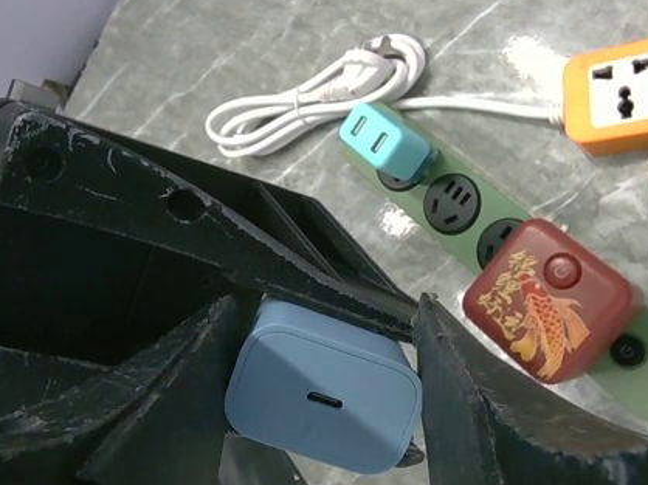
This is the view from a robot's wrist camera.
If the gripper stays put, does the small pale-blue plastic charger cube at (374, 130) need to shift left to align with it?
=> yes
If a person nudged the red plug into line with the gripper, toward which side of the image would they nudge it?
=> left
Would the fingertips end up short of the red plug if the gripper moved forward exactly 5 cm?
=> yes
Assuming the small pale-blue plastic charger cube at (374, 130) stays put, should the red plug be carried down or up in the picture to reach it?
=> up
